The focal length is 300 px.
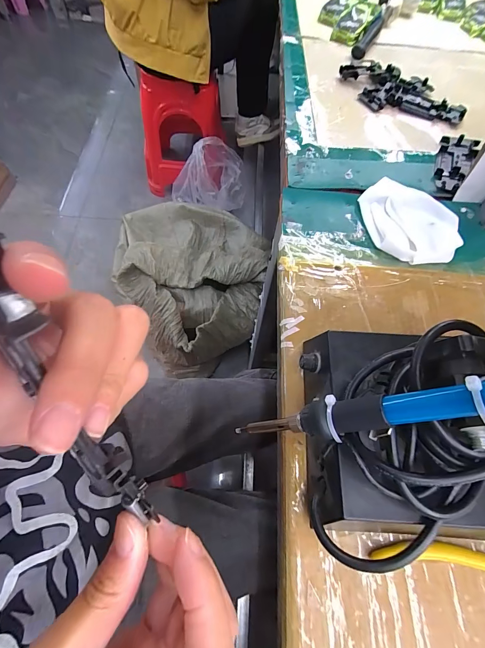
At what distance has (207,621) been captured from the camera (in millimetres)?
94

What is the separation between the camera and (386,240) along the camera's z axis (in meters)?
0.33

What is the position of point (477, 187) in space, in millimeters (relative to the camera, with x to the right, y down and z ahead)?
(274, -159, 354)

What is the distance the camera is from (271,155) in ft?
4.52

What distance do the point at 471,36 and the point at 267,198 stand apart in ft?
2.40

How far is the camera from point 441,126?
1.496 ft

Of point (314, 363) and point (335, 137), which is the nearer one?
point (314, 363)

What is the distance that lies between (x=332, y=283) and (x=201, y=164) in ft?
2.95

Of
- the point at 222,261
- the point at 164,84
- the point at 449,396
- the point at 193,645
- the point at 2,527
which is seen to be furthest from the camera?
the point at 164,84

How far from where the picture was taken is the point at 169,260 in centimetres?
90.1

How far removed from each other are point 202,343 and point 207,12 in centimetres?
95.0

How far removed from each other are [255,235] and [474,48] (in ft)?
2.04

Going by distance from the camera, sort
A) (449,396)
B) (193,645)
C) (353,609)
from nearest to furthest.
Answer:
(193,645) → (449,396) → (353,609)

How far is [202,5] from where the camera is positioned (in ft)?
2.82

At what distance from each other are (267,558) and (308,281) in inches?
14.24

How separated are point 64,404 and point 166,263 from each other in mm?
843

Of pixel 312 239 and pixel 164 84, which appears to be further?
pixel 164 84

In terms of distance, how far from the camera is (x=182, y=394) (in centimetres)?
48.6

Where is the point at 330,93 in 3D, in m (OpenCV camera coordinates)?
(0.138, -0.361, 0.477)

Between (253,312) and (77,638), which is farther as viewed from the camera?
(253,312)

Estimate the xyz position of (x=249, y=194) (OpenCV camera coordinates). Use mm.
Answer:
(31, -614, 1439)

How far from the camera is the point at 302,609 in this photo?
0.19m

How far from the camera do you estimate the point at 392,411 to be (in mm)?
156
